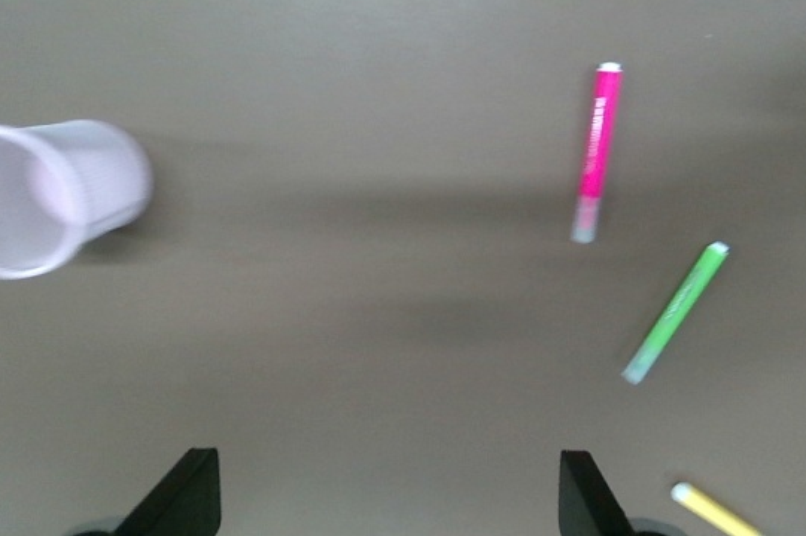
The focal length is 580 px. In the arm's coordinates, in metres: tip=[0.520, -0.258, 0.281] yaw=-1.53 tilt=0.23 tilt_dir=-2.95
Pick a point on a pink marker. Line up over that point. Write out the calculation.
Pink marker: at (599, 151)
Going straight down, the gripper lands at: (400, 210)
Gap right in the picture ≈ 0.146 m
Gap up in the picture ≈ 0.043 m
Picture right, in the arm's axes = (cos(yaw), sin(yaw)) = (cos(-1.53), sin(-1.53)) = (0.041, -0.999)
Picture up, in the arm's axes = (-sin(yaw), cos(yaw)) = (0.999, 0.041)
Move = gap right * picture right + gap up * picture up = 0.146 * (0.041, -0.999) + 0.043 * (0.999, 0.041) = (0.049, -0.144) m
New position = tip + move = (0.520, -0.258) + (0.049, -0.144) = (0.569, -0.402) m
Length of the move = sqrt(0.049^2 + (-0.144)^2) = 0.152 m
Lined up already (within 0.02 m)? 0.152 >= 0.02, so no
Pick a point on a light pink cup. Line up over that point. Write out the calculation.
Light pink cup: at (29, 198)
Going straight down, the gripper lands at: (400, 210)
Gap right in the picture ≈ -0.263 m
Gap up in the picture ≈ 0.020 m
Picture right, in the arm's axes = (cos(yaw), sin(yaw)) = (cos(-1.53), sin(-1.53)) = (0.041, -0.999)
Picture up, in the arm's axes = (-sin(yaw), cos(yaw)) = (0.999, 0.041)
Move = gap right * picture right + gap up * picture up = -0.263 * (0.041, -0.999) + 0.020 * (0.999, 0.041) = (0.009, 0.264) m
New position = tip + move = (0.520, -0.258) + (0.009, 0.264) = (0.529, 0.006) m
Length of the move = sqrt(0.009^2 + 0.264^2) = 0.264 m
Lined up already (within 0.02 m)? 0.264 >= 0.02, so no
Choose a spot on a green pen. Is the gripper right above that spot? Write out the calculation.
Green pen: at (675, 313)
Going straight down, the gripper lands at: (400, 210)
Gap right in the picture ≈ 0.214 m
Gap up in the picture ≈ -0.085 m
Picture right, in the arm's axes = (cos(yaw), sin(yaw)) = (cos(-1.53), sin(-1.53)) = (0.041, -0.999)
Picture up, in the arm's axes = (-sin(yaw), cos(yaw)) = (0.999, 0.041)
Move = gap right * picture right + gap up * picture up = 0.214 * (0.041, -0.999) + (-0.085) * (0.999, 0.041) = (-0.076, -0.217) m
New position = tip + move = (0.520, -0.258) + (-0.076, -0.217) = (0.444, -0.475) m
Length of the move = sqrt((-0.076)^2 + (-0.217)^2) = 0.230 m
Lined up (within 0.02 m)? 0.230 >= 0.02, so no
